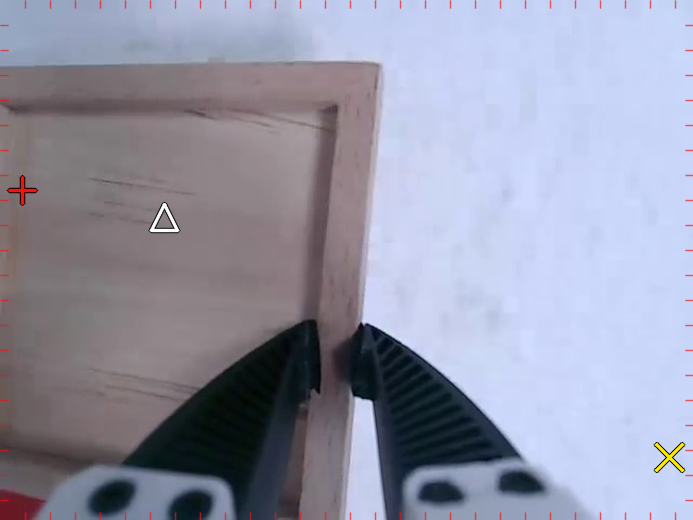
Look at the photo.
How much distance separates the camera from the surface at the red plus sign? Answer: 144mm
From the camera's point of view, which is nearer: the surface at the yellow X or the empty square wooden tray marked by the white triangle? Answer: the empty square wooden tray marked by the white triangle
